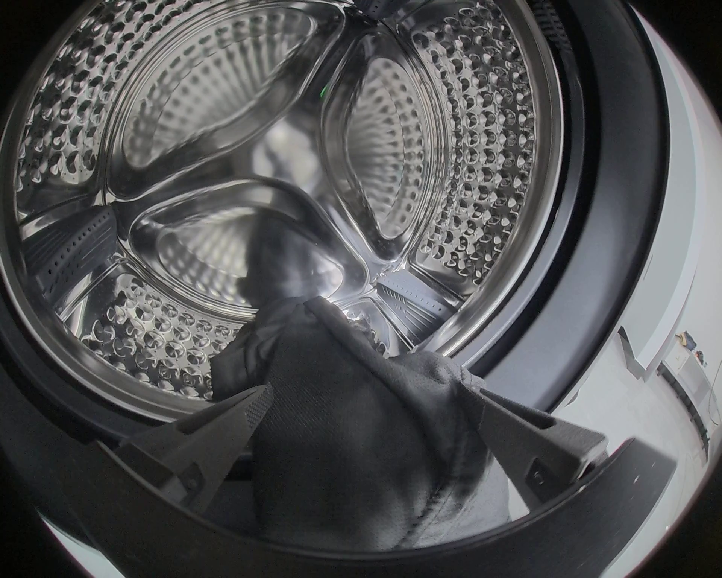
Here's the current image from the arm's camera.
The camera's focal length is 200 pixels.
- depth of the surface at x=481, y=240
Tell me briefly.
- From the viewpoint of this photo, the surface at x=481, y=240 is 240 millimetres away.
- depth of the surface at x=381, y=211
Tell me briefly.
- From the viewpoint of this photo, the surface at x=381, y=211 is 312 millimetres away.
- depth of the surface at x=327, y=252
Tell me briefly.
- From the viewpoint of this photo, the surface at x=327, y=252 is 310 millimetres away.
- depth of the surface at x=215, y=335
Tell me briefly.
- From the viewpoint of this photo, the surface at x=215, y=335 is 231 millimetres away.
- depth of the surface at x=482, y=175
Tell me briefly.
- From the viewpoint of this photo, the surface at x=482, y=175 is 223 millimetres away.
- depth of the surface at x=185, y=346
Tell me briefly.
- From the viewpoint of this photo, the surface at x=185, y=346 is 184 millimetres away.
